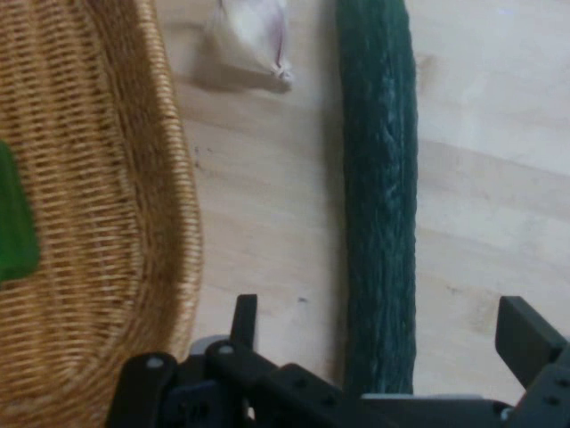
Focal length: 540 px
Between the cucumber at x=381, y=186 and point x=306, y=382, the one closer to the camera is point x=306, y=382.
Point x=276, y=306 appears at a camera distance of 11.9 in.
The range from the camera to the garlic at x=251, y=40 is 11.0 in.
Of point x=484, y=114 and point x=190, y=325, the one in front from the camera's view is point x=190, y=325.
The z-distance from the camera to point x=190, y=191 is 9.3 in.
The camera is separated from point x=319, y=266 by 11.9 in.
